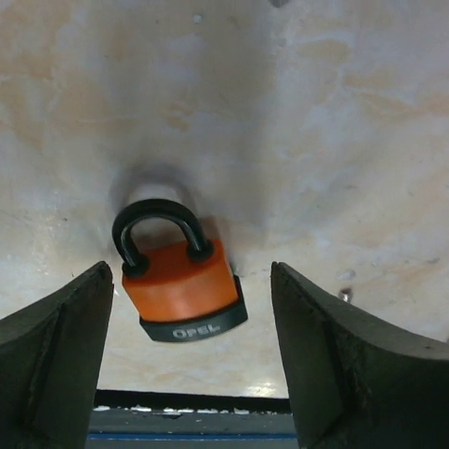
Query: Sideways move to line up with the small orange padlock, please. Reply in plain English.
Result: For the small orange padlock: 0.004 m left.
